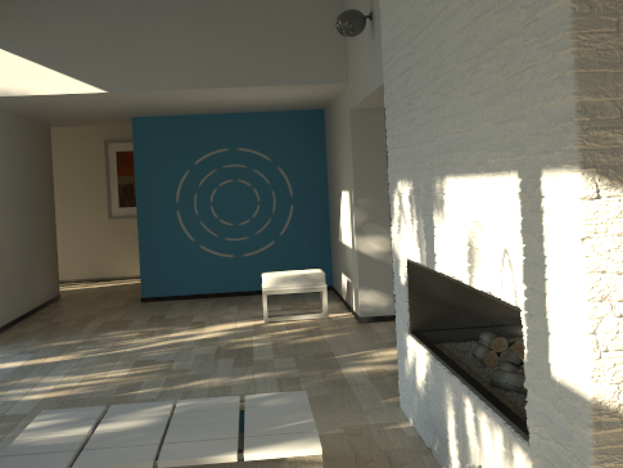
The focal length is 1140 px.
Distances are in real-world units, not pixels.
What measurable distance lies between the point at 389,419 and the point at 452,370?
1528mm

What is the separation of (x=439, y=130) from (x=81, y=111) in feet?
27.4

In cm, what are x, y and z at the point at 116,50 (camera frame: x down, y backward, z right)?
(-163, -1025, -172)

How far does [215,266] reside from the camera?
13806 millimetres

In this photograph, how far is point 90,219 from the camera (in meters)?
17.5

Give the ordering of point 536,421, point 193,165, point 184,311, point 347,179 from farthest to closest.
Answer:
point 193,165 > point 184,311 > point 347,179 > point 536,421

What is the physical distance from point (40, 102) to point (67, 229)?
6.70m

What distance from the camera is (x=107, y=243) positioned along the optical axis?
57.6 feet

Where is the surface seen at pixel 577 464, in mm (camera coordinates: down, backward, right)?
(581, -2840, 669)

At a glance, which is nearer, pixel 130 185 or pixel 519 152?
pixel 519 152

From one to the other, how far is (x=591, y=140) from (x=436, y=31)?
197cm

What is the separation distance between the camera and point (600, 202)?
271cm

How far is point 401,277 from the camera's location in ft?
20.0

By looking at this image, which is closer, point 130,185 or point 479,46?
point 479,46

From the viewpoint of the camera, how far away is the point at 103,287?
1641cm

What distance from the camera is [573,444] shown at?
287 centimetres

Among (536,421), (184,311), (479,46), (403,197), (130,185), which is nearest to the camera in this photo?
(536,421)

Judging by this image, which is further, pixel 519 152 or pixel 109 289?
pixel 109 289

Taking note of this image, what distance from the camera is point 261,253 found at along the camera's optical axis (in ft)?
45.4

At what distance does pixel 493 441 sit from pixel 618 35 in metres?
1.68

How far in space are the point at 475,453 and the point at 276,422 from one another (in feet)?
3.09

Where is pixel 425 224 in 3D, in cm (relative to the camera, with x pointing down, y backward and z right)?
(-4, -516, 52)

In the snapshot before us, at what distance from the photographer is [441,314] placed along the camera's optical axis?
5958 mm
